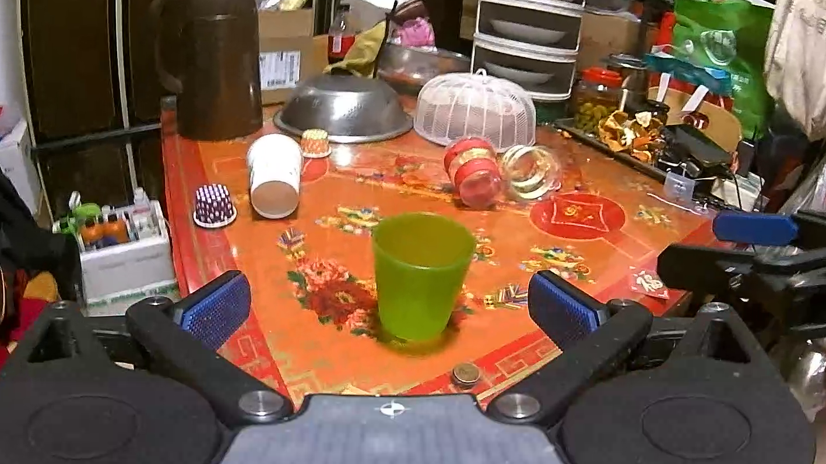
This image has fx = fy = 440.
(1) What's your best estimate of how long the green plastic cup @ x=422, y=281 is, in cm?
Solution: Roughly 11.1 cm.
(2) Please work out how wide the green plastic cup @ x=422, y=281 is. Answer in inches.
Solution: I'd put it at 2.4 in.
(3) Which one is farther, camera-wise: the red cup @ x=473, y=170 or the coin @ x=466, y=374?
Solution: My answer is the red cup.
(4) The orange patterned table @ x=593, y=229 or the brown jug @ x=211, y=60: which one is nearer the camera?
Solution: The nearer one is the orange patterned table.
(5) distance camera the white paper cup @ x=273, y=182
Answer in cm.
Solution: I'd say 44.3 cm.
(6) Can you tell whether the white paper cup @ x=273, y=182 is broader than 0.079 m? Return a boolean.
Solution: false
